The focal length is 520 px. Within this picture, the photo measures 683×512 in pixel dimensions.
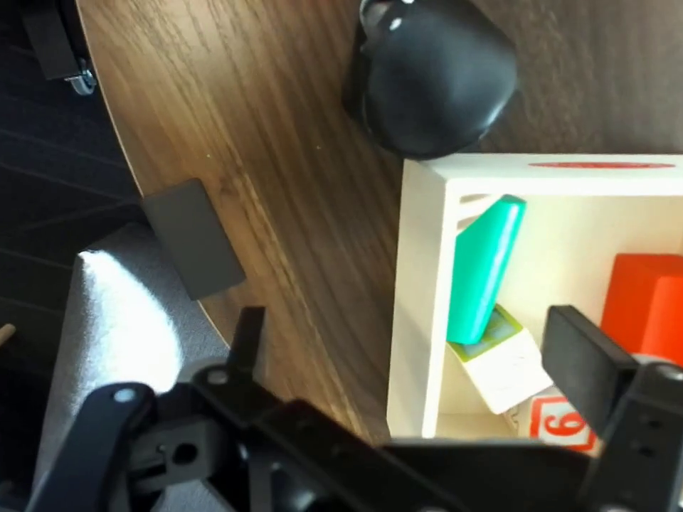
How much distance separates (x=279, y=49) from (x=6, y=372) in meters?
1.426

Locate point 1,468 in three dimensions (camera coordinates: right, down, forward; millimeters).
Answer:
(-932, 582, 1374)

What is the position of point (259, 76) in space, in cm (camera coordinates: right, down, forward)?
(-3.2, -7.0, 20.2)

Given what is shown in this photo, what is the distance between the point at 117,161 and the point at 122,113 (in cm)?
105.8

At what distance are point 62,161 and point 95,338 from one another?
18.98 inches

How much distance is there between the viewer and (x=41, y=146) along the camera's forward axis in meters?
1.132

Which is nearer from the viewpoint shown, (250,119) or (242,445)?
(242,445)

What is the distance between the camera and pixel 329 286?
23.4 centimetres

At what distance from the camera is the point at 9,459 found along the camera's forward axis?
136.9 cm

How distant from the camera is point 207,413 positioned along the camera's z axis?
107mm

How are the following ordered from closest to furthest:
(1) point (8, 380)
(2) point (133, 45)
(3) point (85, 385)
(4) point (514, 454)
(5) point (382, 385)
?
(4) point (514, 454)
(2) point (133, 45)
(5) point (382, 385)
(3) point (85, 385)
(1) point (8, 380)

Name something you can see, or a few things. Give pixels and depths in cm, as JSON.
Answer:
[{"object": "plain wall", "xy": [417, 305], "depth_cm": 19.2}, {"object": "numbered cube", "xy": [558, 425], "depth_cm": 21.6}, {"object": "smooth green cylinder", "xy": [487, 274], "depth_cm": 19.5}, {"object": "sharp-edged red block", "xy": [662, 305], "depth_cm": 21.7}]

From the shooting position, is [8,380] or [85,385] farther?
[8,380]

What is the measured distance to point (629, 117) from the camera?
22.2 cm

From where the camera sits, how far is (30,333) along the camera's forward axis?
126.3 cm

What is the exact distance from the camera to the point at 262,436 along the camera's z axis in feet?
0.294

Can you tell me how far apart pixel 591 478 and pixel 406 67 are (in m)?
0.118

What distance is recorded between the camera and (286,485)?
0.092 meters
